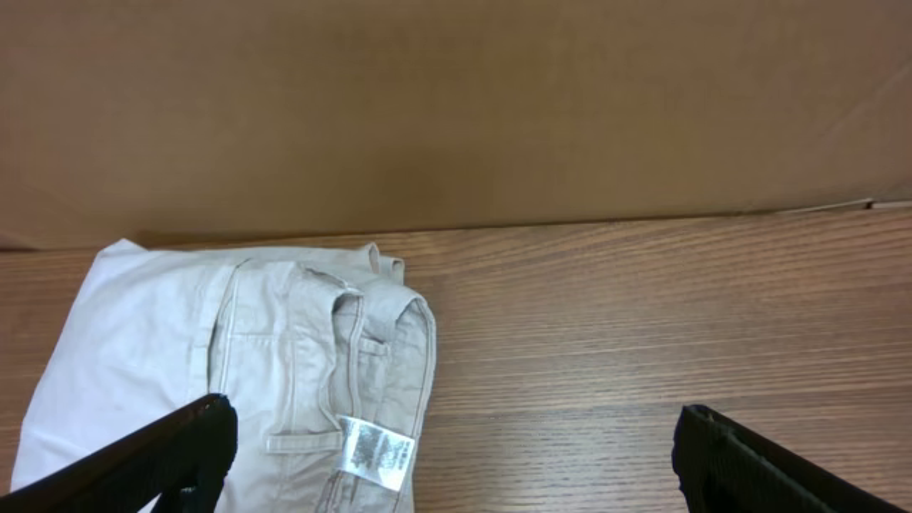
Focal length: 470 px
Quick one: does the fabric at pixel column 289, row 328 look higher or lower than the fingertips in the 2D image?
Higher.
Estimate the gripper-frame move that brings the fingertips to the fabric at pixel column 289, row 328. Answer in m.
Left by 0.120 m, then down by 0.119 m, then forward by 0.204 m.
